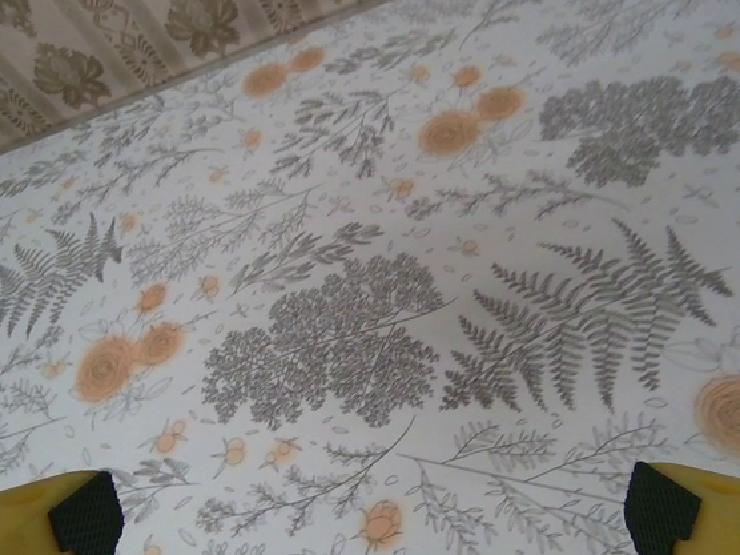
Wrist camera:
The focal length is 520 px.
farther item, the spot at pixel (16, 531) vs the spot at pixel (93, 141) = spot at pixel (93, 141)
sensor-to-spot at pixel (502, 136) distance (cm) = 35.0
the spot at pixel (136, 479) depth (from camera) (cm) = 29.8
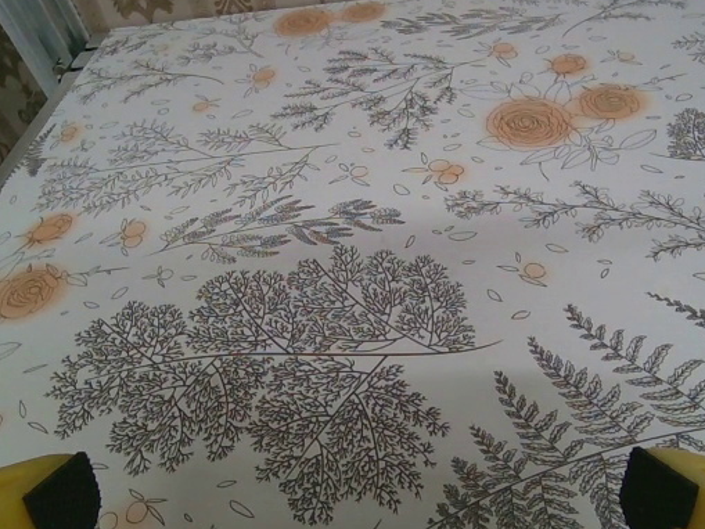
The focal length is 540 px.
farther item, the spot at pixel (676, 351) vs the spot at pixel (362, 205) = spot at pixel (362, 205)
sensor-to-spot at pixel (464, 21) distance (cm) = 33.6
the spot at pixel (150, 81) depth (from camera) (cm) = 34.1
